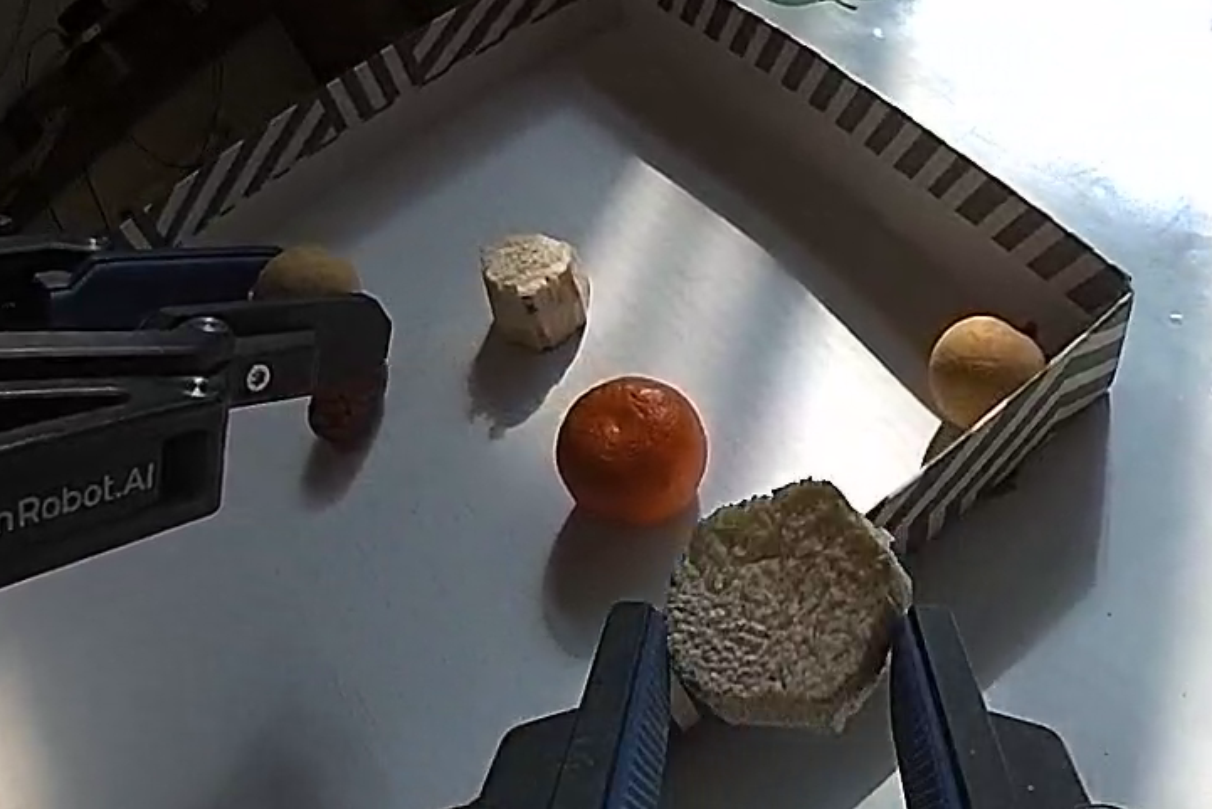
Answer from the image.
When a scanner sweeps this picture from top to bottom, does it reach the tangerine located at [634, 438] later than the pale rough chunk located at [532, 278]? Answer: Yes.
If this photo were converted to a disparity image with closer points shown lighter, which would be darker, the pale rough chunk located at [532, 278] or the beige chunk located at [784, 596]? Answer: The pale rough chunk.
